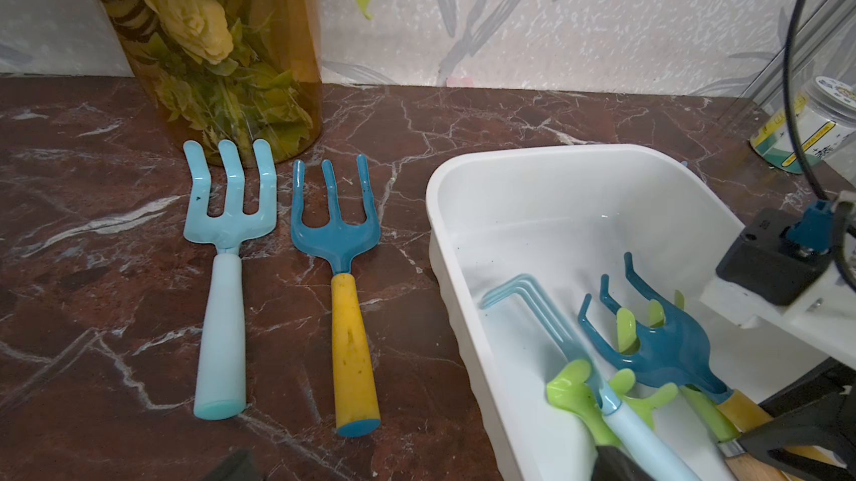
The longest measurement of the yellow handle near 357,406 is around 10.1 centimetres.
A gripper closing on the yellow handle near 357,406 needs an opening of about 2.3 centimetres.
